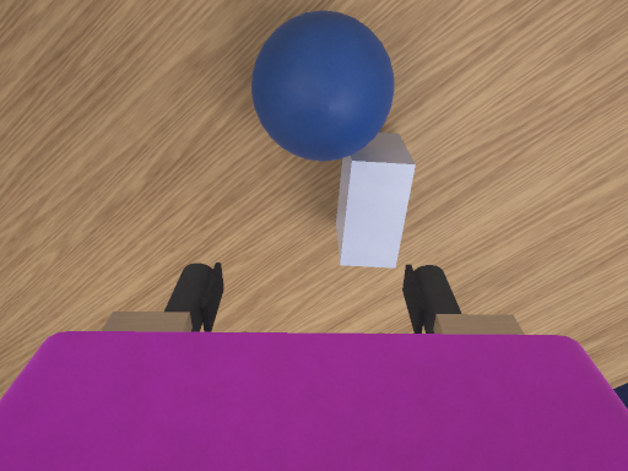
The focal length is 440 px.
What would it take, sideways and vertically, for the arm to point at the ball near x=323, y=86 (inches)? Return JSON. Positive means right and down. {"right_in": 0.1, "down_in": -2.3}
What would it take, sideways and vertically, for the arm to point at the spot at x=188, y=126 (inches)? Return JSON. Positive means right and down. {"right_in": -2.8, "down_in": -0.9}
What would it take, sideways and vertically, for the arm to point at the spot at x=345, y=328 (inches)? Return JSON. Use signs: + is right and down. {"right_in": 0.9, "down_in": 5.1}
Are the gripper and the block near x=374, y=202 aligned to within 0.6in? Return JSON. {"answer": false}
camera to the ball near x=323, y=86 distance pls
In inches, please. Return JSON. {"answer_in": 7.0}
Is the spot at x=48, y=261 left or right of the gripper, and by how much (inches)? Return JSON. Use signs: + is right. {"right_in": -7.1}
